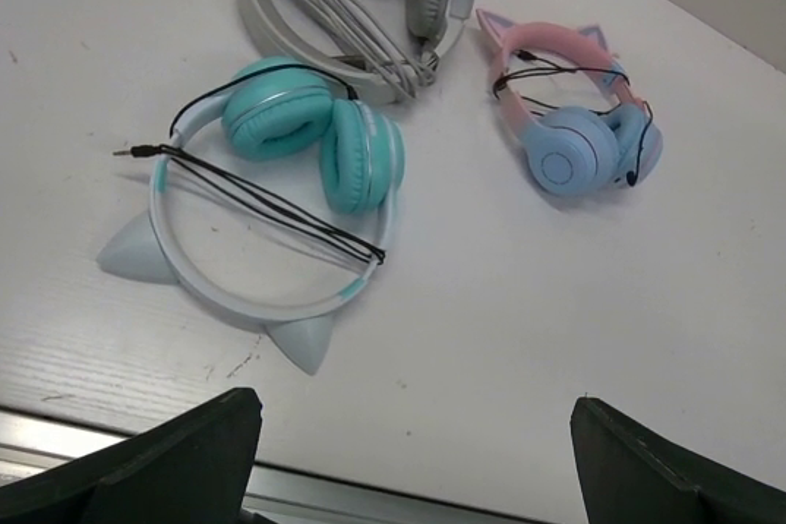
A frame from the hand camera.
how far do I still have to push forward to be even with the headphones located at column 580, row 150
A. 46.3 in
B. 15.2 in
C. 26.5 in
B. 15.2 in

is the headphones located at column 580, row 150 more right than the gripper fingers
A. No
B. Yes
B. Yes

